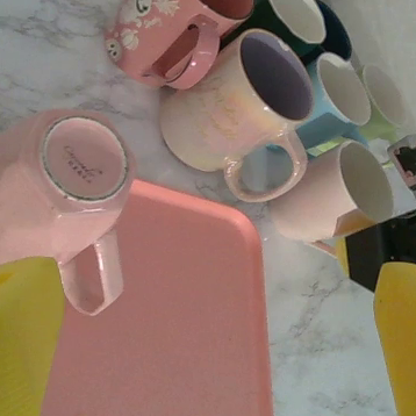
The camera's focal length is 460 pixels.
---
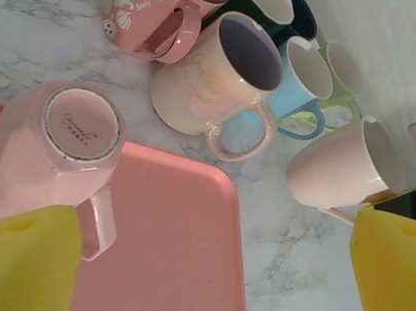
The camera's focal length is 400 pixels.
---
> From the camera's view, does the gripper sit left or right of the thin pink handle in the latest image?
Right
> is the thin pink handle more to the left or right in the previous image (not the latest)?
Right
